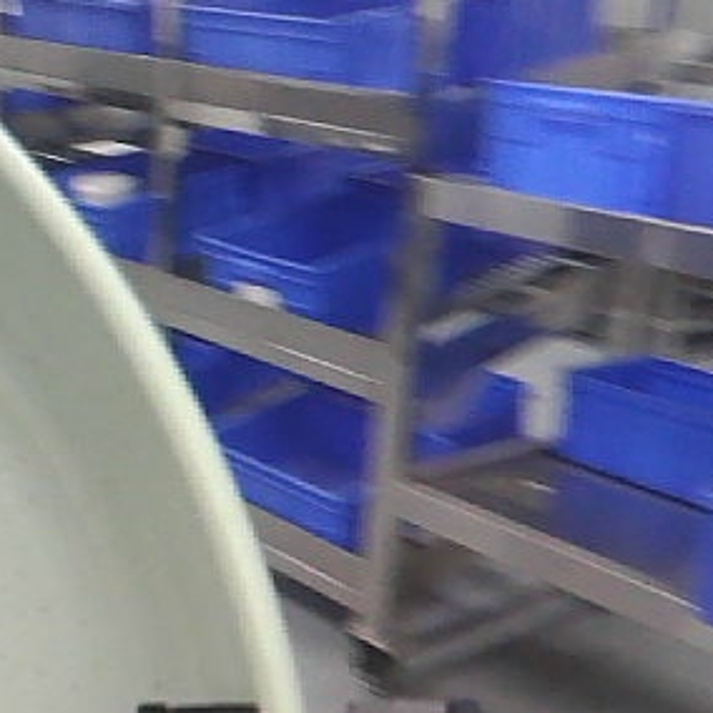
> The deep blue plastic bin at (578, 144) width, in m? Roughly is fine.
Approximately 0.16 meters.
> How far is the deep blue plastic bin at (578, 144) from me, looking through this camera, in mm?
Looks like 1873 millimeters.
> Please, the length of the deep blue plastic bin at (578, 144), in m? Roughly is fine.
around 0.29 meters
